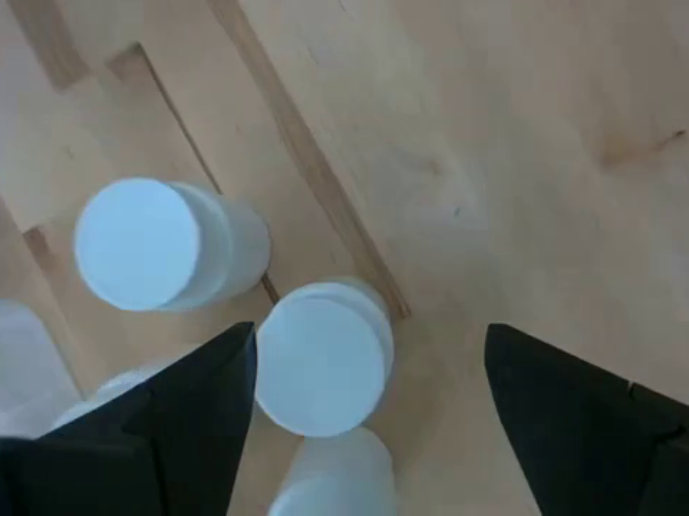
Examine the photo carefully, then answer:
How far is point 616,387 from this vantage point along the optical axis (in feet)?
0.24

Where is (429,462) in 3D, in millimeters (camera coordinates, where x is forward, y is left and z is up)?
(183, -34, -81)

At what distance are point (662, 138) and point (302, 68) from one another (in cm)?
14.0

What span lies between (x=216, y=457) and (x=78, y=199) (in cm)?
15.9

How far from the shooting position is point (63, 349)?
0.20 meters

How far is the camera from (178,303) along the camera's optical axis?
0.13m

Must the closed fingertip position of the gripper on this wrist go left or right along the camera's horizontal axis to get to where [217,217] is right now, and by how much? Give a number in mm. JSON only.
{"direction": "left", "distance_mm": 44}

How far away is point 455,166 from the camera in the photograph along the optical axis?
18.2 centimetres

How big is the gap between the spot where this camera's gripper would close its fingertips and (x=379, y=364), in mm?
9

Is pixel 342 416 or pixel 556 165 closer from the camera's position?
pixel 342 416

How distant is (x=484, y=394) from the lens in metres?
0.18

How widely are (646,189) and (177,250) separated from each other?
0.554ft

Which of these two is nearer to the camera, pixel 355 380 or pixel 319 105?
pixel 355 380

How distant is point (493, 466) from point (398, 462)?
0.120 ft

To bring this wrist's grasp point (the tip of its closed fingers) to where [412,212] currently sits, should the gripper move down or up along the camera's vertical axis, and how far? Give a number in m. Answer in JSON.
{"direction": "up", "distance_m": 0.037}

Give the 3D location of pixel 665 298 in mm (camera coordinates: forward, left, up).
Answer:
(177, -120, -15)

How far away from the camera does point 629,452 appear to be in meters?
0.06

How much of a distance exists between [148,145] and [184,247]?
94mm

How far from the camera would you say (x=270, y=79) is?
18.8cm

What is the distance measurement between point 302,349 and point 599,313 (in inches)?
4.90

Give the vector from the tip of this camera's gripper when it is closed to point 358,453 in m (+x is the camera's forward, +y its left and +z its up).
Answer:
(0.051, 0.002, -0.048)

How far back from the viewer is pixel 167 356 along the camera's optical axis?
0.626 feet

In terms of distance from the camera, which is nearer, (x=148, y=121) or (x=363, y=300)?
(x=363, y=300)

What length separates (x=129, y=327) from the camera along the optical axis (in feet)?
0.63

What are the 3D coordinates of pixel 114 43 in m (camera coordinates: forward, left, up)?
(0.193, 0.097, 0.091)
